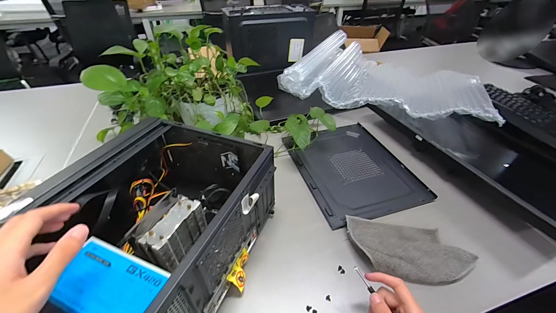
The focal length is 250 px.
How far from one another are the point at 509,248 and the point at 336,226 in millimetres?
350

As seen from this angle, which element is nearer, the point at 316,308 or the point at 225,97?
the point at 316,308

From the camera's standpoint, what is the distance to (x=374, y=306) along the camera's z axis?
34.4cm

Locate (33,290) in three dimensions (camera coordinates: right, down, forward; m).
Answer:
(-0.202, 0.111, 0.206)

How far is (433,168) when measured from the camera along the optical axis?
658mm

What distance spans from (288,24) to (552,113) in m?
0.911

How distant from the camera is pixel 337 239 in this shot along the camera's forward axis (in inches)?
19.67

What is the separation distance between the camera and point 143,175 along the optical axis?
49.3 cm

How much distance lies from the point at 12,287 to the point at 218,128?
0.413 meters

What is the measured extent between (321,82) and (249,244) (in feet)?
2.001

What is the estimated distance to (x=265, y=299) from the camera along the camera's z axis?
413 mm

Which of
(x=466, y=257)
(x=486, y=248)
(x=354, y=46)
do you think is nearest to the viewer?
(x=466, y=257)

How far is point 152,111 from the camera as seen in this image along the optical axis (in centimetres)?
61.0

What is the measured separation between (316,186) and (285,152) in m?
0.156

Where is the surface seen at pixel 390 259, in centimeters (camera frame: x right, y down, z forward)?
(19.6, 17.8, 43.1)

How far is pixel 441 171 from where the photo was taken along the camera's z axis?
63.1 cm

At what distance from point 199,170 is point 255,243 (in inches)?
8.20

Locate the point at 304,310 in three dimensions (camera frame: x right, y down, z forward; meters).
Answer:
(0.043, 0.248, 0.399)

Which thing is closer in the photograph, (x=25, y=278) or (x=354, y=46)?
(x=25, y=278)

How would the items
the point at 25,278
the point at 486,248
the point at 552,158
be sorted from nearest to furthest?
the point at 25,278
the point at 486,248
the point at 552,158

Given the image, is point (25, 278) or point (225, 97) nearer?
point (25, 278)

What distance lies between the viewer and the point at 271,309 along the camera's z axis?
403 mm

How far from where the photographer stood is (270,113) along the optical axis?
1042 mm
